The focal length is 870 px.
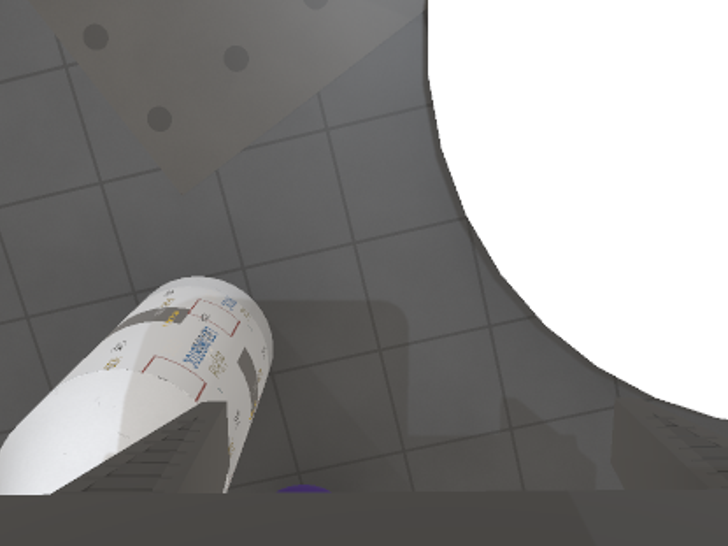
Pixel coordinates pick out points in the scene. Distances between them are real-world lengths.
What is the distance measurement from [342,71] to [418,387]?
0.113 m

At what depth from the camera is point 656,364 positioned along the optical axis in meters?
0.289

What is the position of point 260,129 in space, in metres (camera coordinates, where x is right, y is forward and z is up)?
(-0.035, 0.291, 0.048)

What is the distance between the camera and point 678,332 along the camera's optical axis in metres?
0.290

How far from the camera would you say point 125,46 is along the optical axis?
0.285 m

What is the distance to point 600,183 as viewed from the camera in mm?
286

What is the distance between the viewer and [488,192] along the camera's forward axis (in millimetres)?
276

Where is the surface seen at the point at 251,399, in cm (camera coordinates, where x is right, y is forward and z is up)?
(-3.3, 25.4, -3.7)

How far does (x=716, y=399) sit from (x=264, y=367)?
5.95 inches

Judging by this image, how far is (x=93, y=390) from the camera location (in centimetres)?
19.3

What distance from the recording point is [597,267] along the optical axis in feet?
0.939

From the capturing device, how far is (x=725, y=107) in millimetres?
283

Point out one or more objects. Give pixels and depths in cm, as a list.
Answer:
- plate [695, 120]: 28.4 cm

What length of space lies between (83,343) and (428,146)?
14.1 cm
